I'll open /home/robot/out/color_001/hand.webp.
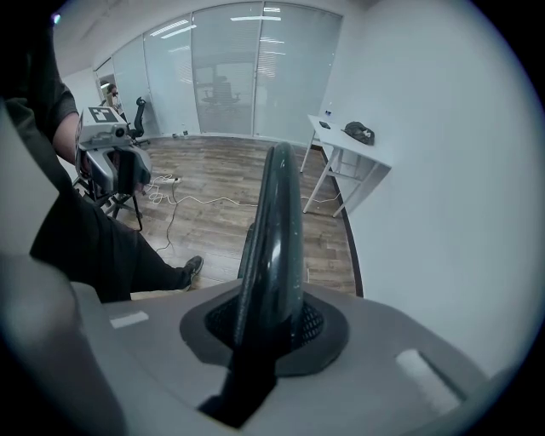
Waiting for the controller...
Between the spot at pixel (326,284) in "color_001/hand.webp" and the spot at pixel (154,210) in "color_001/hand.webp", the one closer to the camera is the spot at pixel (326,284) in "color_001/hand.webp".
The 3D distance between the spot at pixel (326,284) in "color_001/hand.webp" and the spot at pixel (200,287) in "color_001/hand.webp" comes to 3 ft.
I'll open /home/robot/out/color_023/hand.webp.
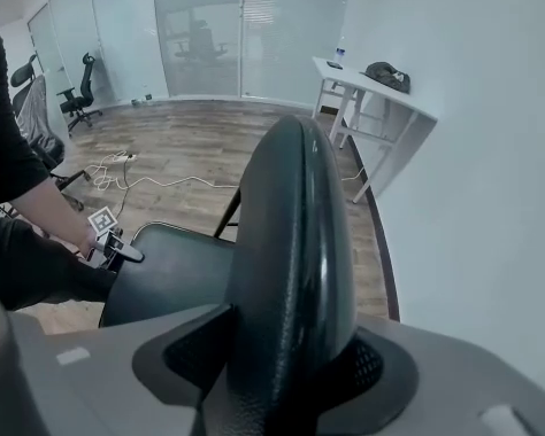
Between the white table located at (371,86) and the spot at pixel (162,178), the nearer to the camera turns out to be the white table located at (371,86).
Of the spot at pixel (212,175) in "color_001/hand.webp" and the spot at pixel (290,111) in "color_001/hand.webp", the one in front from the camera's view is the spot at pixel (212,175) in "color_001/hand.webp".
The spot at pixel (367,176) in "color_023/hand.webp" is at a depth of 4 ft.
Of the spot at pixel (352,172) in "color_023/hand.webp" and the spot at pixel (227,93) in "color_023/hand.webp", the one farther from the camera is the spot at pixel (227,93) in "color_023/hand.webp".
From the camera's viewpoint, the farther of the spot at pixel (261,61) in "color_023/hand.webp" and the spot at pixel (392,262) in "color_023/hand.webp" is the spot at pixel (261,61) in "color_023/hand.webp".
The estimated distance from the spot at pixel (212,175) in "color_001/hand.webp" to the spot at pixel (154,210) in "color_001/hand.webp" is 3 ft.
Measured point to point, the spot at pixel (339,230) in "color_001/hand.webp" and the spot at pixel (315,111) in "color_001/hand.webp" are 7 ft apart.
